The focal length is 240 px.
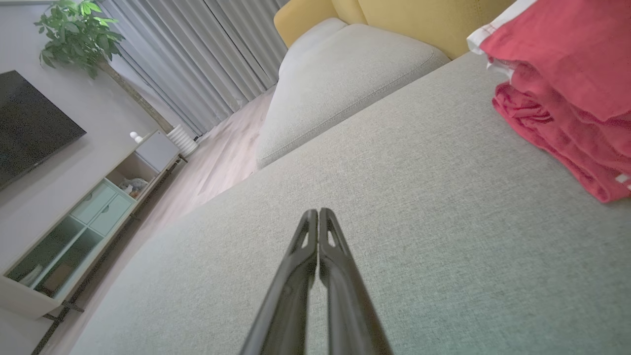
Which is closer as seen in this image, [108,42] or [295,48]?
[295,48]

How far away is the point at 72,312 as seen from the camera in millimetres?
1636

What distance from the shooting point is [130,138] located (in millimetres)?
2796

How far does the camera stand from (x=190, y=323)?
274mm

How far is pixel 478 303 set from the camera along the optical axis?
0.147m

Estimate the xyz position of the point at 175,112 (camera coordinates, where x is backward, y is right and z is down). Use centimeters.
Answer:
(-367.2, -214.3, -130.7)

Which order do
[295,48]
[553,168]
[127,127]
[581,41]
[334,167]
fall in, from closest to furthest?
1. [581,41]
2. [553,168]
3. [334,167]
4. [295,48]
5. [127,127]

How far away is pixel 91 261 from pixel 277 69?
9.870ft

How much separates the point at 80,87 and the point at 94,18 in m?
0.747

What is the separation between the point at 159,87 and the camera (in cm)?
345.6

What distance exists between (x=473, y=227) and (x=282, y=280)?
16.3 centimetres

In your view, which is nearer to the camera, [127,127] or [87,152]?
[87,152]

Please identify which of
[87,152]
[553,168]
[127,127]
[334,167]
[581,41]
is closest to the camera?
[581,41]

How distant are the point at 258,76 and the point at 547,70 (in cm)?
381.3

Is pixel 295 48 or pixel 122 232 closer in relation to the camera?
pixel 295 48

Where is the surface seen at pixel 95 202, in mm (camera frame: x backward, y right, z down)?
(-1882, -1747, 40)

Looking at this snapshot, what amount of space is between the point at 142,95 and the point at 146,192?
1752 mm

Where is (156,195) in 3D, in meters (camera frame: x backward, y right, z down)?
(-2.660, -1.757, -0.020)

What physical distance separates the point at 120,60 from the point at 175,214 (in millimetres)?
2823

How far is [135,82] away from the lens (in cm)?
325.2

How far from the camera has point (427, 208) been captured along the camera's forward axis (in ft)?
0.668

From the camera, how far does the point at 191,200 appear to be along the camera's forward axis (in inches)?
73.24

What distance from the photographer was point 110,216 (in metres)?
1.944
